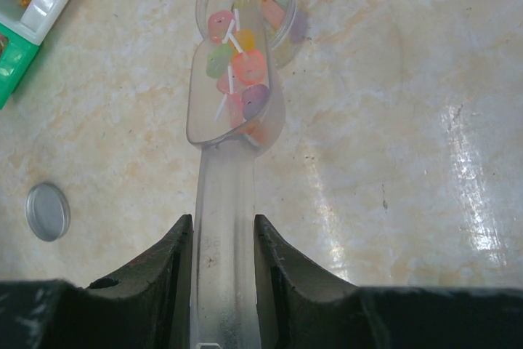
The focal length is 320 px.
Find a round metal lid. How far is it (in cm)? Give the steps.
Location: (46, 207)
Opposite edges: (47, 182), (47, 241)
Apparent span = 241 - 182 = 59 px
Real span: about 8.8 cm
Distance = focal length * real span / apparent span = 320 * 8.8 / 59 = 47.7 cm
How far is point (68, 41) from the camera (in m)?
0.411
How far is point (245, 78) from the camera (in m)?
0.173
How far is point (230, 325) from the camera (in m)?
0.120
